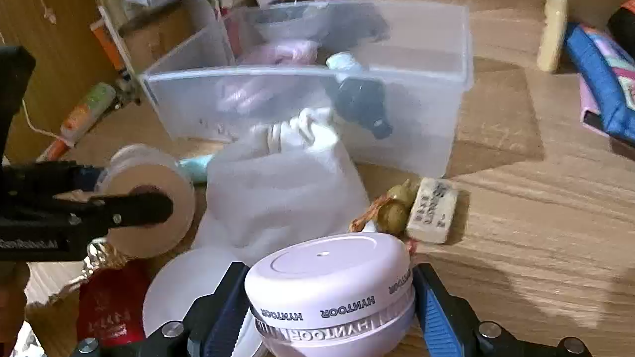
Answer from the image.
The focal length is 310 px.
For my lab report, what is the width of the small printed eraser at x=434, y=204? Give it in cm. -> 2.4 cm
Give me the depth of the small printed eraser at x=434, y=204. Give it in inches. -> 6.6 in
